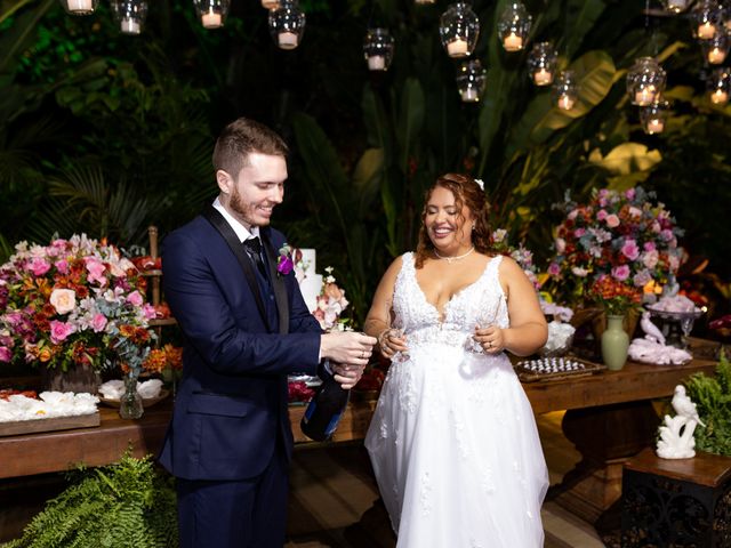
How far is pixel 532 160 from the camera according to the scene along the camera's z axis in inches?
285

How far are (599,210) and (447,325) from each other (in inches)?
70.6

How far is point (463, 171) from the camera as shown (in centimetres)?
711

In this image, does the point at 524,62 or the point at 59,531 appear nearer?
the point at 59,531

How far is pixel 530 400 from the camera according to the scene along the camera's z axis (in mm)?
4074

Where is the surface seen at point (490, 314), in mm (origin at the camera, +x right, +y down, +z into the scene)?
(499, 162, 3314)

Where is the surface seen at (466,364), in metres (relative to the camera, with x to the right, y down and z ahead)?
(0.40, 0.36, 3.28)

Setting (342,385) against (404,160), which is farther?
(404,160)

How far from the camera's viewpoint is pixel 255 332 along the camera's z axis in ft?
8.27

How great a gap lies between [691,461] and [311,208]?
457 centimetres

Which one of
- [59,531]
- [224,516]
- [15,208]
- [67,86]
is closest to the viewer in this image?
[224,516]

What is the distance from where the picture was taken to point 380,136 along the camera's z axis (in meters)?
6.96

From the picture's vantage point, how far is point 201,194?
6.62 meters

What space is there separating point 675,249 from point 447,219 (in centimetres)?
205

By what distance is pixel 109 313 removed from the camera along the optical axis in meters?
3.34

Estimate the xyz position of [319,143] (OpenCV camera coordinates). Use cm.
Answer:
(-36, -103, 655)

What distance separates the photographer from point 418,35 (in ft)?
23.1

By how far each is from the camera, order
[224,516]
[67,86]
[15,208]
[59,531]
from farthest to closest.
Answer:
[67,86] > [15,208] > [59,531] > [224,516]

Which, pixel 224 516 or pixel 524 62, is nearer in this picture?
pixel 224 516

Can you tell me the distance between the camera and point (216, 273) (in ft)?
7.96

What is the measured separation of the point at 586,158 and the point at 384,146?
240 centimetres

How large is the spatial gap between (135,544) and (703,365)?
3165 millimetres

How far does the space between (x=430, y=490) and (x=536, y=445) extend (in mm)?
508
